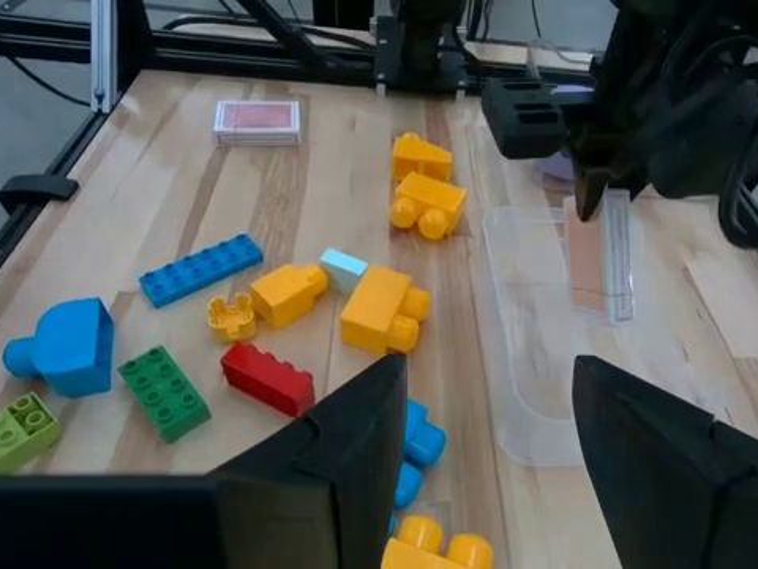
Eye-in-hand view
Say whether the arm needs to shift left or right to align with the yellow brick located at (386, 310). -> left
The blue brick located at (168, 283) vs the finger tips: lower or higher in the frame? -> higher
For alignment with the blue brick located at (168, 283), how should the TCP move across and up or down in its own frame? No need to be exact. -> left 238 mm, down 89 mm
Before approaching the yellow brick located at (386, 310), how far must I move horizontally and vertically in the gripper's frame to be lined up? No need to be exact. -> left 56 mm, down 103 mm
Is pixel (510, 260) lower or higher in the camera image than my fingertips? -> higher
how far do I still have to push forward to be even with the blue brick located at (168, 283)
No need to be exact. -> 299 mm
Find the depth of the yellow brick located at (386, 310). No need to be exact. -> 404 mm
